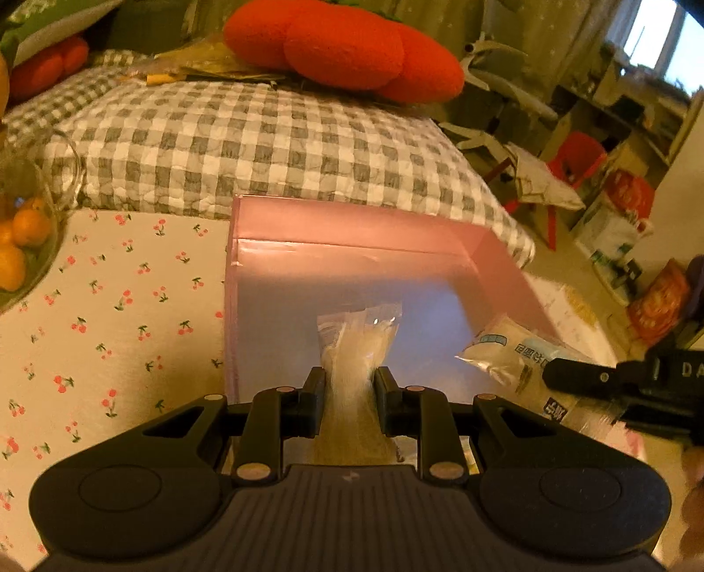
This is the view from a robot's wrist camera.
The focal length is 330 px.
**Can you tell how far pixel 545,68 is from the camera? Answer in a sentence.**
From the lens, pixel 545,68 is about 139.6cm away.

**At which pixel can you see the cherry-print cloth, and how far away, in centimetres?**
131,308, 19.8cm

**Please report the distance between the lens and pixel 476,76. Answer in a sentence.**
In this image, the depth of pixel 476,76 is roughly 127.7cm.

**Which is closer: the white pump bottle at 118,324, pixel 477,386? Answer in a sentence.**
This photo doesn't show any white pump bottle.

**How far is the open pink box at 352,229 from where the picture was taken? Answer in a sentence.**
The open pink box at 352,229 has a depth from the camera of 28.0cm.

